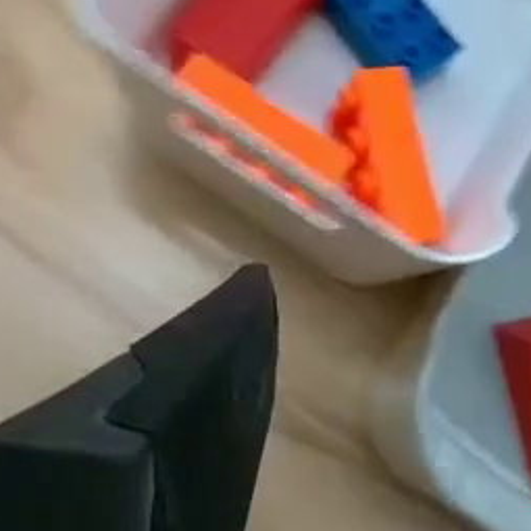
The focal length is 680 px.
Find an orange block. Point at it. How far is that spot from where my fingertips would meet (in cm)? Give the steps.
Where the fingertips would meet: at (430, 296), depth ≈ 10.9 cm
Orange block: at (373, 111), depth ≈ 24.2 cm
Ahead = object depth - fingertip depth = 24.2 - 10.9 = 13.3 cm
Right of the fingertips ≈ -0.7 cm
Down from the fingertips ≈ -4.3 cm
Total distance = √(ahead² + right² + down²) = √(13.3² + (-0.7)² + (-4.3)²) = 14.0 cm
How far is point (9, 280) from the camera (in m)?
0.222
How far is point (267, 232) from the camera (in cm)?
25.0
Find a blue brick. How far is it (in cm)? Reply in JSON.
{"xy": [396, 36], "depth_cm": 27.1}
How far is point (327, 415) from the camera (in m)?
0.234
